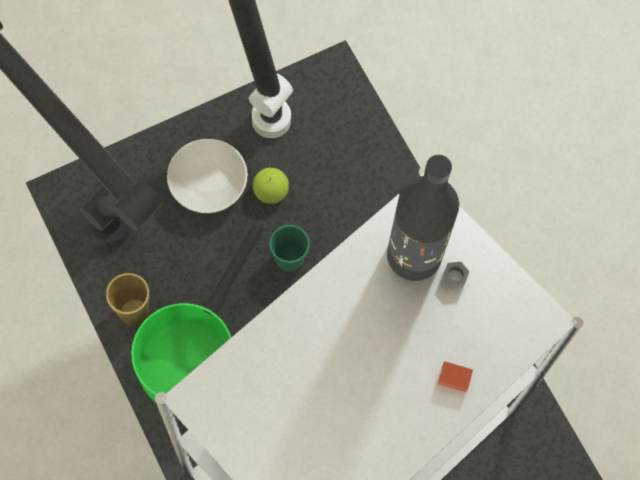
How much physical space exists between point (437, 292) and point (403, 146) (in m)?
0.717

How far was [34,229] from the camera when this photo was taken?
3.169m

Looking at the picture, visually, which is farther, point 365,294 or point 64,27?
point 64,27

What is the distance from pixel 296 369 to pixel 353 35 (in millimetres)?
1791

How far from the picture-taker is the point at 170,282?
2.341 m

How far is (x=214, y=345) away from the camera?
7.543 ft

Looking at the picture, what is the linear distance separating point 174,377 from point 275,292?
0.234 metres

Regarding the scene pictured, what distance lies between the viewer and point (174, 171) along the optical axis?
2.383m

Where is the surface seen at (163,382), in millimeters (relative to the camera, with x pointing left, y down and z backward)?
(271, 247, -2274)

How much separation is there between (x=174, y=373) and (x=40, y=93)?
0.530m

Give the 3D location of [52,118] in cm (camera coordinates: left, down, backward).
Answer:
(43.5, -19.8, -213.7)

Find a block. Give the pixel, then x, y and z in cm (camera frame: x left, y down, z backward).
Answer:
(455,376), at (-17.7, 17.8, -171.3)

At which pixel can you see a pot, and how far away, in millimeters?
[185, 332], 2306 millimeters

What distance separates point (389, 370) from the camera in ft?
5.681

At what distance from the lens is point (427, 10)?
340.6 centimetres

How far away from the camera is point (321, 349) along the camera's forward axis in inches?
68.46

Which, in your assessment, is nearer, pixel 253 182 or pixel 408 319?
pixel 408 319

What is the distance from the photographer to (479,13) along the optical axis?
3407 mm
